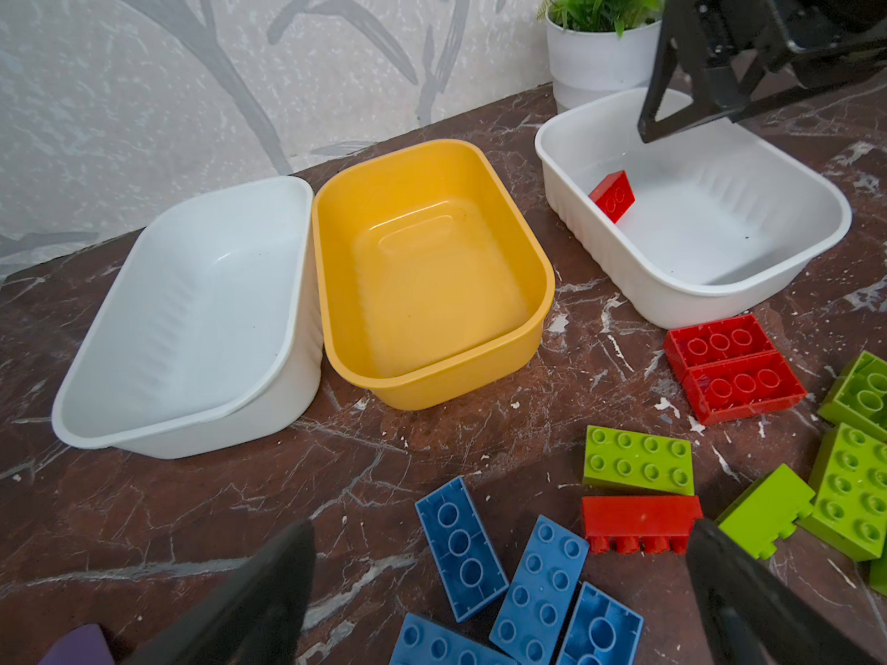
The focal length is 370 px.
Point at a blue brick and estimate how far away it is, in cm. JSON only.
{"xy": [466, 559], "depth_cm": 21.8}
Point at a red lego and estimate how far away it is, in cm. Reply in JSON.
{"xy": [640, 522], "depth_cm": 20.4}
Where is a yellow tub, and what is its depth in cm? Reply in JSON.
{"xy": [433, 266], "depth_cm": 36.6}
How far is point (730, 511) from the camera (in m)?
0.21
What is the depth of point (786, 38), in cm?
16.7
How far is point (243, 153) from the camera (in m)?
0.49
